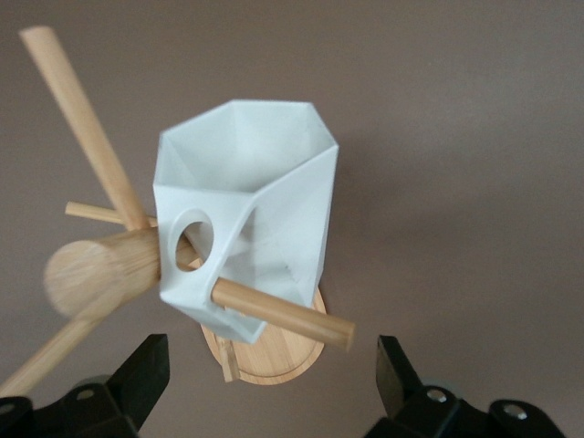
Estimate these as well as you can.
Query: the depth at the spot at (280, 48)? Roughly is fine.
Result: Roughly 383 millimetres.
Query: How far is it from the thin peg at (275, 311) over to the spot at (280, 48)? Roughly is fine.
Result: roughly 340 millimetres
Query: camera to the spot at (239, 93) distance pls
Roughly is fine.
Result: Somewhere near 385 millimetres.
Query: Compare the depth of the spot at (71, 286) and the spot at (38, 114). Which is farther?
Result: The spot at (38, 114) is deeper.
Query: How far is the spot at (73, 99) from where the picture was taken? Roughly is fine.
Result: 128 millimetres, roughly.
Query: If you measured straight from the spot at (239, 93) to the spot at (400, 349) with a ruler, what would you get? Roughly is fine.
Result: They're about 329 millimetres apart.
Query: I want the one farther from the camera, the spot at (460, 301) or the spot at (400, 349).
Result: The spot at (460, 301) sits farther back.
